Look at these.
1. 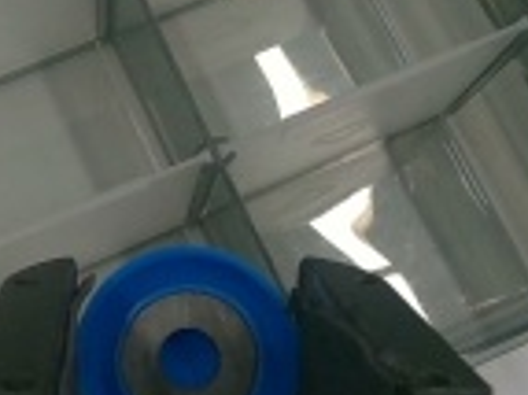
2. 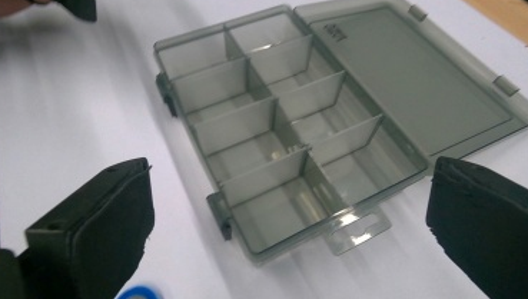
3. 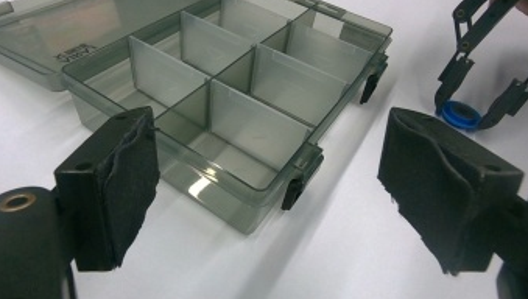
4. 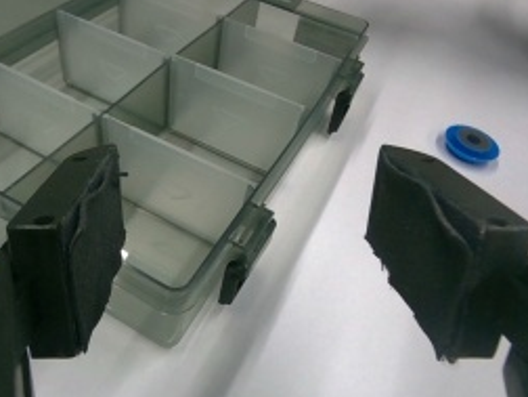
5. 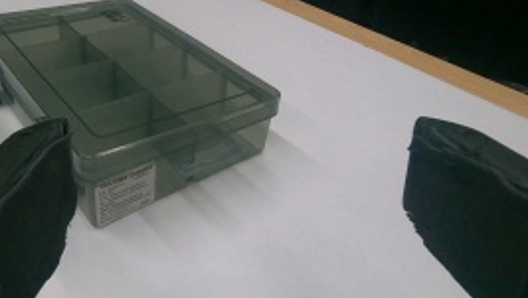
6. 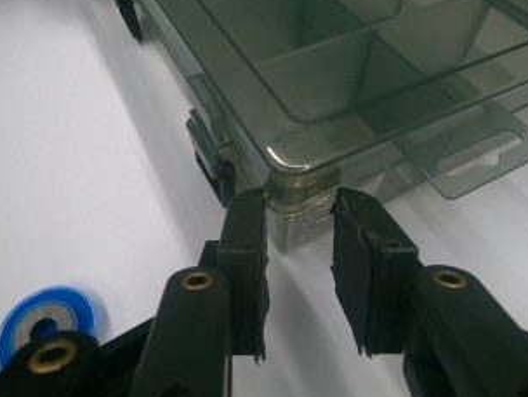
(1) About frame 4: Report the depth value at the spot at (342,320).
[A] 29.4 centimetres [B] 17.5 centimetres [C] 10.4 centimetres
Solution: B
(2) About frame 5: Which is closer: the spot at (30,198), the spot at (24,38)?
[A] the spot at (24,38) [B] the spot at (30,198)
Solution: B
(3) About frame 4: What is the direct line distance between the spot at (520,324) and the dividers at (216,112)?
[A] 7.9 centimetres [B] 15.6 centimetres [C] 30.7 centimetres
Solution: B
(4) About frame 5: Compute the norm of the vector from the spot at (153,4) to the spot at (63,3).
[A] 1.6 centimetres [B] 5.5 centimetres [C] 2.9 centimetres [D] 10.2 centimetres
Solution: D
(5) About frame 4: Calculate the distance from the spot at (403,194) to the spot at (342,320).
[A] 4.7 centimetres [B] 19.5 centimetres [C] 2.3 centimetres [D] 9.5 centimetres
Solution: D
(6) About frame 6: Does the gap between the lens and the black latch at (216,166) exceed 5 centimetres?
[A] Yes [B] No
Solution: A
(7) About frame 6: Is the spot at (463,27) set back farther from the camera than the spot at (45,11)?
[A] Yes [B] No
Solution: B
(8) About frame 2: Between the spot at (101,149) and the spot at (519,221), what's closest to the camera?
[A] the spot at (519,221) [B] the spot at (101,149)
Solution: A
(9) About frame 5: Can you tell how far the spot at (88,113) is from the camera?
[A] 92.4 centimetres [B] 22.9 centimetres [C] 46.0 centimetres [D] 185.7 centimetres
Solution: B
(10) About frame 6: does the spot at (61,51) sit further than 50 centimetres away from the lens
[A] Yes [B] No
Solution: B
